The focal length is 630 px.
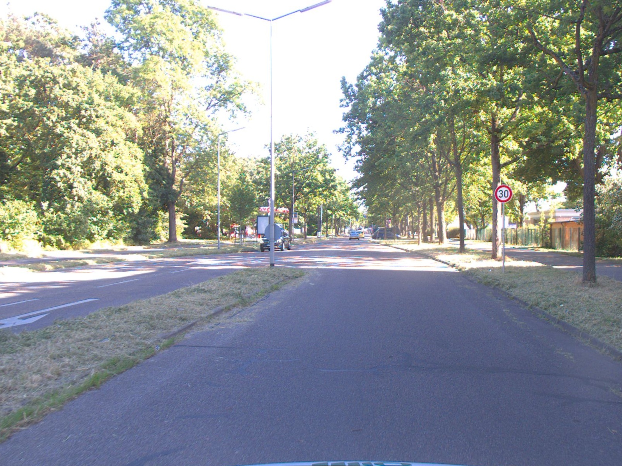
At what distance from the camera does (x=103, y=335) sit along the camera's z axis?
27.1ft

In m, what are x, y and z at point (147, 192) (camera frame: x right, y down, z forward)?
(-12.77, -3.01, 49.35)

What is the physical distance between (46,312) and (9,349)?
16.2 feet

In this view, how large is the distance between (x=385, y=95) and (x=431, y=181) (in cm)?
1216

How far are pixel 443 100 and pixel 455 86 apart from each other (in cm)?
160

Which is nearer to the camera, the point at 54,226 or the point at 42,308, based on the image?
the point at 42,308

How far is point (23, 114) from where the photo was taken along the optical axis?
43309 mm

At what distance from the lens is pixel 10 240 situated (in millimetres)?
37747

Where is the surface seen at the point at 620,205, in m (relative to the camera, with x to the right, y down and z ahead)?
(13.52, -1.16, 27.01)

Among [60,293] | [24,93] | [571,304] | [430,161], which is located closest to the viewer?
[571,304]

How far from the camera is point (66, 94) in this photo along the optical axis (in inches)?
1630

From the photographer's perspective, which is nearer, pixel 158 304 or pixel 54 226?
pixel 158 304

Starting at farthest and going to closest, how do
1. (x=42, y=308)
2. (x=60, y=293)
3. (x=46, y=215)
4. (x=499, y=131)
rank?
(x=46, y=215) → (x=499, y=131) → (x=60, y=293) → (x=42, y=308)

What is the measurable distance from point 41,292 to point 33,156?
33.1 metres

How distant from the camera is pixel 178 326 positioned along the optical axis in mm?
9467

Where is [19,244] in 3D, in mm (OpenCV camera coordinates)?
(-17218, 660, 37585)

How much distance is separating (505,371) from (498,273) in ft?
43.6

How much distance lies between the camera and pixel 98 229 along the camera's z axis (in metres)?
45.4

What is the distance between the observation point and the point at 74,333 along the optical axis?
27.7 ft

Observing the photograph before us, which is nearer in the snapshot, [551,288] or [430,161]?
[551,288]

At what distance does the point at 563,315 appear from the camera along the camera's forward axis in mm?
10873

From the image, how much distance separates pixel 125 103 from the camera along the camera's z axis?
5086 centimetres

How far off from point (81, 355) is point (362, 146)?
46.9 metres
